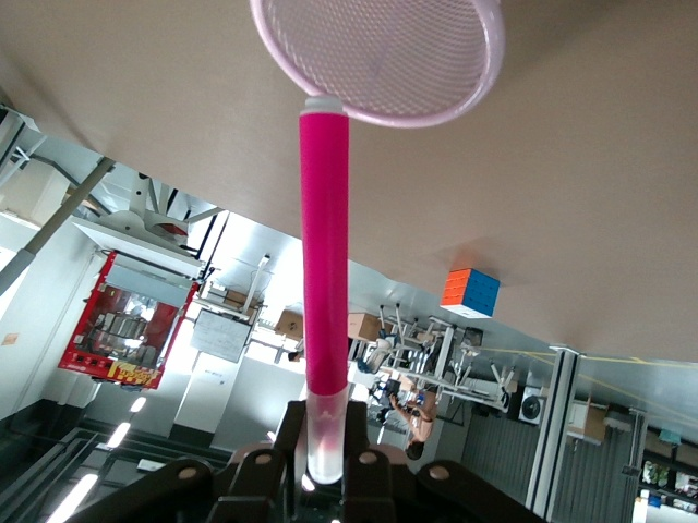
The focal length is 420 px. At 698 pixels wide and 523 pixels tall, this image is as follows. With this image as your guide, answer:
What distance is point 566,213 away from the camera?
1.313ft

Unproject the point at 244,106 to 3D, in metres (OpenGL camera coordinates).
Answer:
(-0.099, 0.147, -0.386)

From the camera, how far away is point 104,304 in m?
2.10

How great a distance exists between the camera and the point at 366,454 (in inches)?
4.66

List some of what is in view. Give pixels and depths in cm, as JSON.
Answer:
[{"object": "pale pink cup", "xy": [383, 55], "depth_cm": 18.4}, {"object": "pink marker", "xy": [326, 251], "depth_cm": 12.5}]

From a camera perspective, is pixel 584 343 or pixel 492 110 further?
pixel 584 343

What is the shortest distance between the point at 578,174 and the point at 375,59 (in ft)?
0.76

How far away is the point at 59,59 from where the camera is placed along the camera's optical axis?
0.40 m

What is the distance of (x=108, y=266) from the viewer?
1958 millimetres

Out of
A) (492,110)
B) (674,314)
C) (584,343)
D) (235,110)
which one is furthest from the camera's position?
(584,343)

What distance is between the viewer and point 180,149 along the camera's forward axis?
53.1 cm

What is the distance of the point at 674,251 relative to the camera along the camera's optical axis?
0.41 metres

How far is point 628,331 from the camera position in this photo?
2.399 ft

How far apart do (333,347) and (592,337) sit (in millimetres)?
869

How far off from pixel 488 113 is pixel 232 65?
0.654 ft

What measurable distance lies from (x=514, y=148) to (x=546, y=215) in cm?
11.7

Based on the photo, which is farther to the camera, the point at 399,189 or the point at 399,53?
the point at 399,189

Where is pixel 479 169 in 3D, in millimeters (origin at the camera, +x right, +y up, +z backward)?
(112, 86, -374)
